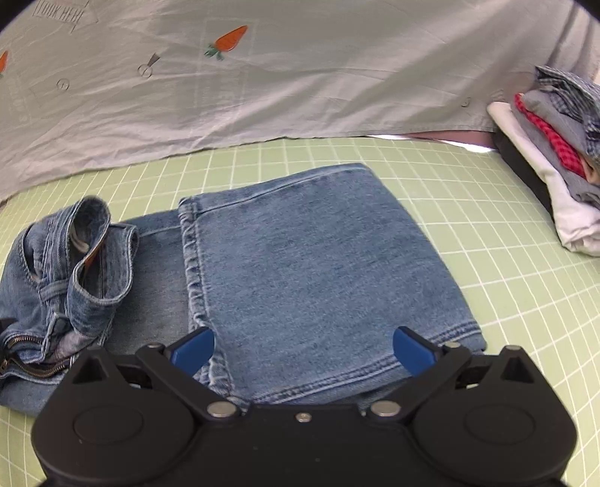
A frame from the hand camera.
Input: How far back is the spot at (x=408, y=82) relative to the spot at (x=293, y=364), as seen by the camera, in m?
Output: 0.195 metres
Input: Say which is nearer to the lens: the spot at (x=423, y=63) or the spot at (x=318, y=253).
Output: The spot at (x=318, y=253)
Input: The spot at (x=310, y=50) and the spot at (x=288, y=389): which is further from the camera?
Output: The spot at (x=310, y=50)
Input: What's the camera's distance to the spot at (x=246, y=82), in m?
Output: 0.374 metres
